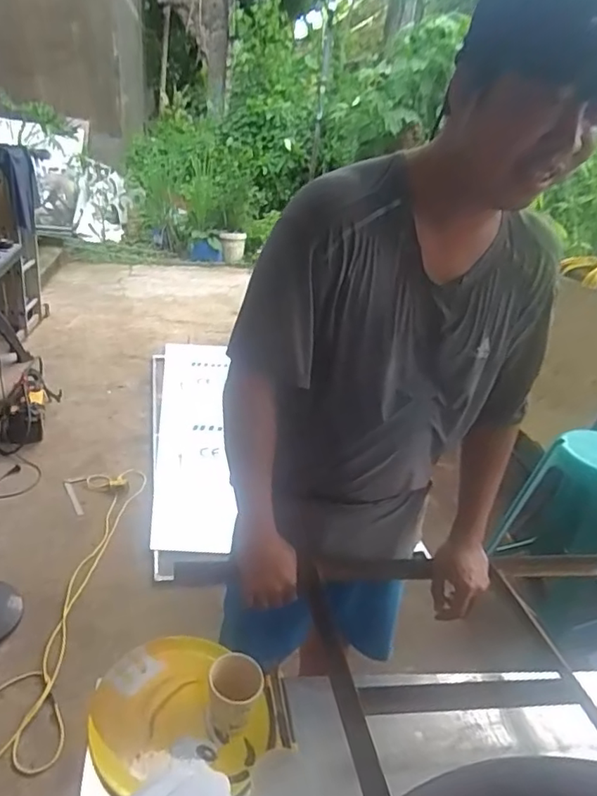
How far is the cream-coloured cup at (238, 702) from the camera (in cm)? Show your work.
Endpoints: (227, 652), (227, 741)
True size ≈ 12.3 cm
Size in the image = 741 − 652 = 89 px
Focal length ≈ 550 px
Distance = focal length × true size / size in the image = 550 × 12.3 / 89 = 76.0 cm
